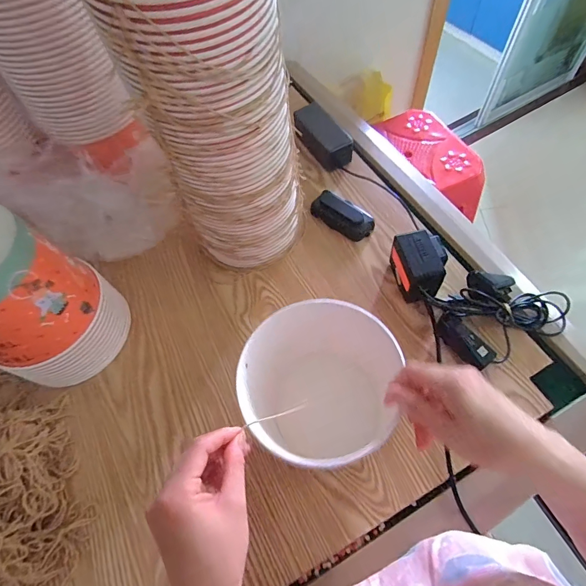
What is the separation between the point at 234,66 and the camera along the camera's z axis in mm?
320

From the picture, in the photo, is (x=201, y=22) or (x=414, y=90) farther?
(x=414, y=90)

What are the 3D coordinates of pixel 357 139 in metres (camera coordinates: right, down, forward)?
(0.125, -0.296, 0.712)

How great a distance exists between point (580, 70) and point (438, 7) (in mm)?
1468

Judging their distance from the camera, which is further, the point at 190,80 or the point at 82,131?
the point at 82,131

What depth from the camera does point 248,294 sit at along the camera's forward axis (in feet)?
1.84

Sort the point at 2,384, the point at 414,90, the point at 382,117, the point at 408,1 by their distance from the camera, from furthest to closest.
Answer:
the point at 414,90, the point at 408,1, the point at 382,117, the point at 2,384

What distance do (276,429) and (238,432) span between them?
166 mm

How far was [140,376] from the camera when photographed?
0.51m

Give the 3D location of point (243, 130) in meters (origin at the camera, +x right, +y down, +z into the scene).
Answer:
(-0.050, -0.166, 0.376)

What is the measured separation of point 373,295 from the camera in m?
0.55

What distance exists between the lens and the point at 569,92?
2.06 metres

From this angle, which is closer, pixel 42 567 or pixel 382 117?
pixel 42 567

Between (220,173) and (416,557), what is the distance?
1.496 feet

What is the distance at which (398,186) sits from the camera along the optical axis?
64.3 cm

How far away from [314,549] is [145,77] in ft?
1.63

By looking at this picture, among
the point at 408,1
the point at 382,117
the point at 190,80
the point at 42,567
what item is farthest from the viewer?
the point at 408,1

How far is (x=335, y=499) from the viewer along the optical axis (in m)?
0.43

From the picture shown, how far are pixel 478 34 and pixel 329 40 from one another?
1.36 m

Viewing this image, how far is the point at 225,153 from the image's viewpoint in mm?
386

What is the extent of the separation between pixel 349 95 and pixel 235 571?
1.24 metres

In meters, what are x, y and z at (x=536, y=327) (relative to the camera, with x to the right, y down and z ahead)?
(0.338, 0.048, 0.512)

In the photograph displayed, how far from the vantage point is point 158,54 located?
295 millimetres
